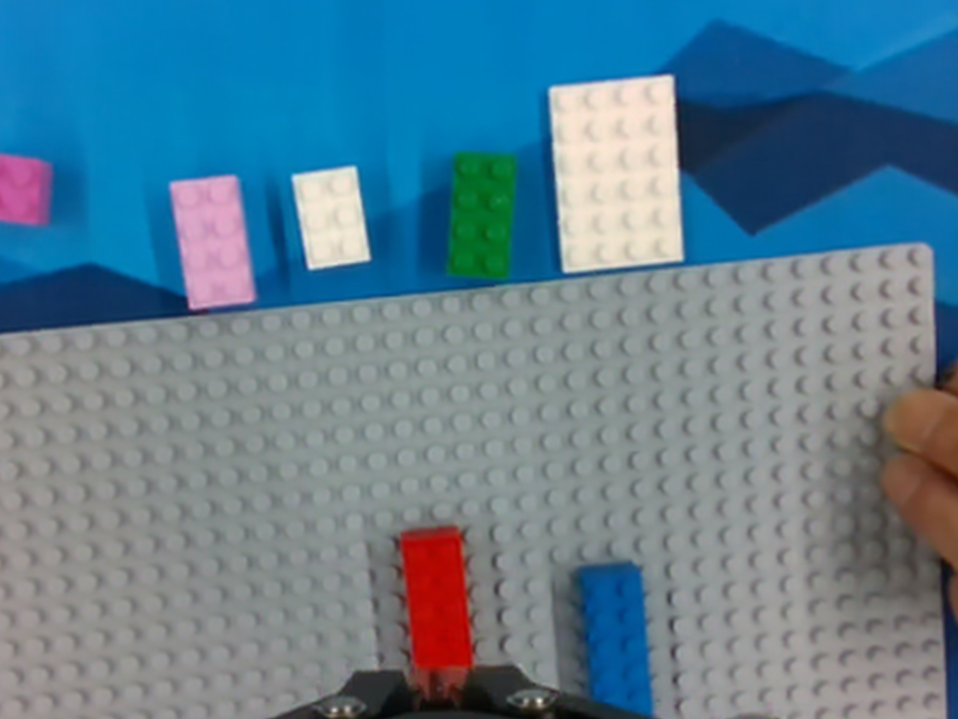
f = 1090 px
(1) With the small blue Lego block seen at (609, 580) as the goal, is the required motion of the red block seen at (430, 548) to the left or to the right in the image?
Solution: Right
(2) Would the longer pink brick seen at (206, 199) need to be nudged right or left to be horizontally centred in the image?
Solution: Right
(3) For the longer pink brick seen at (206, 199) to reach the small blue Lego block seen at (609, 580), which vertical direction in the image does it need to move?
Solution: Down
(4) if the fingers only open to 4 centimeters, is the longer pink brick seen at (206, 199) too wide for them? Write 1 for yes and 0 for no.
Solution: 0
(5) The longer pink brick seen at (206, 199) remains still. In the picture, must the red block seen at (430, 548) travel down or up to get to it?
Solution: Up
